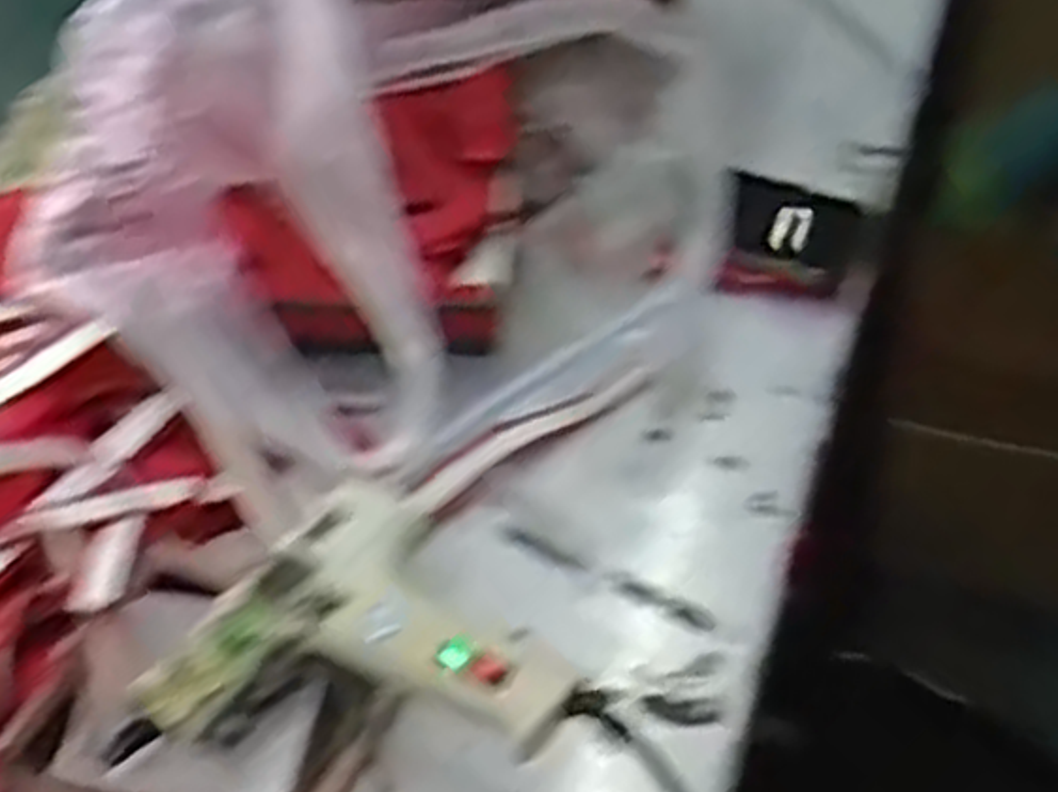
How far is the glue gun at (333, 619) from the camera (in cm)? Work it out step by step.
Opposite edges: (130, 688), (579, 685)
Actual span ~ 14.8 cm
Apparent span = sqrt((579 - 130)**2 + (688 - 685)**2) = 449 px
Focal length ~ 1380 px
Depth = focal length * actual span / apparent span = 1380 * 14.8 / 449 = 45.5 cm
